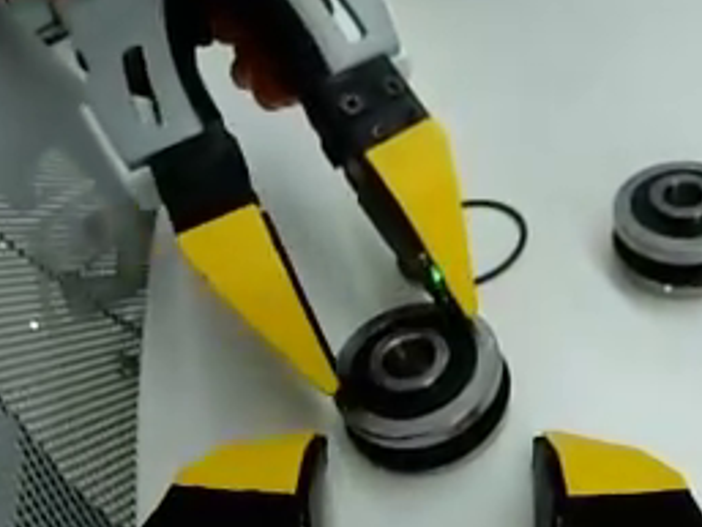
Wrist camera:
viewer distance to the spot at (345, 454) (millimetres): 144
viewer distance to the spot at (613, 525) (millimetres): 69
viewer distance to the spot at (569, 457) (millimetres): 95
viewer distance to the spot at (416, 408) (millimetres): 126
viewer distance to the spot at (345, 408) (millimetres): 135
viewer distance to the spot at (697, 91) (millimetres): 208
